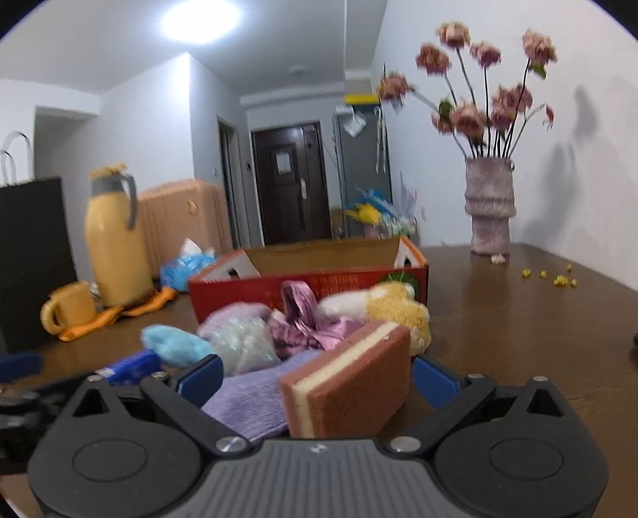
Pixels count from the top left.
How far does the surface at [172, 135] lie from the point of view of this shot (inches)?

I'd estimate 97.4 inches.

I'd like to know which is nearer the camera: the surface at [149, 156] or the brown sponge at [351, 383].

Going with the brown sponge at [351, 383].

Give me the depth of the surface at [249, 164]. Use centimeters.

That's 444.7 centimeters.

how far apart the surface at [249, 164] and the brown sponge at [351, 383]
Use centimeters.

That's roughly 489.6 centimeters.

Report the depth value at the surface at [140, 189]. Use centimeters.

Around 264.5 centimeters.

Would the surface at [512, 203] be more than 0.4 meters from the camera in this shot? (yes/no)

Yes.

